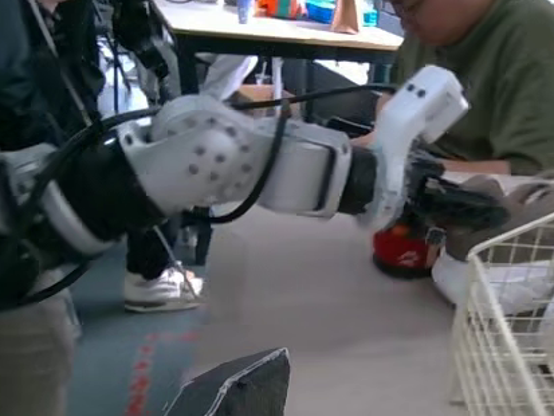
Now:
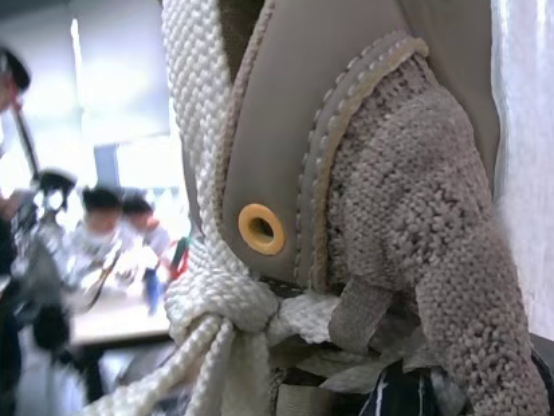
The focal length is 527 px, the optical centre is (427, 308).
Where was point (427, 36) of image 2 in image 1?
out of view
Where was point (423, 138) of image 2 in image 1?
out of view
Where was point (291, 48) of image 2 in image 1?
out of view
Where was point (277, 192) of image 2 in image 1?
out of view
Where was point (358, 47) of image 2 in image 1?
out of view
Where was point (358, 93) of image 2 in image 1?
out of view
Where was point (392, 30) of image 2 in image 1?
out of view
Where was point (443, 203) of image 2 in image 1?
out of view
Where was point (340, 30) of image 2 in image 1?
out of view
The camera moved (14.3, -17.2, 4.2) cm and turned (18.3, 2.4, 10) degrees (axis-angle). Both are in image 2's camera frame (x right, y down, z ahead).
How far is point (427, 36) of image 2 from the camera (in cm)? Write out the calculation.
In image 1: out of view, so can't triangulate
Depth: about 7.6 cm
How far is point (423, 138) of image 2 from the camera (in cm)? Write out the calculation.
In image 1: out of view, so can't triangulate
Depth: about 7.0 cm
